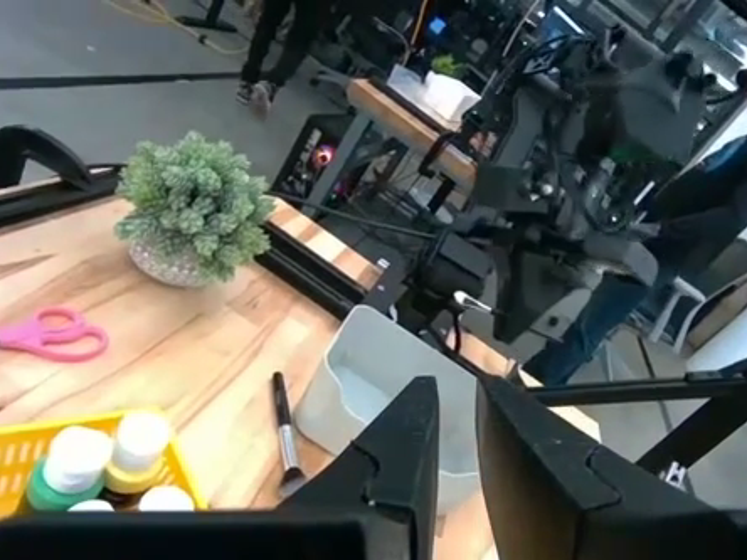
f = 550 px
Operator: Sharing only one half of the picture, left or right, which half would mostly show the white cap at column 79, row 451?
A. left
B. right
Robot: A
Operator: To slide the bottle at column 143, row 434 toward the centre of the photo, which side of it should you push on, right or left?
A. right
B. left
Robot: B
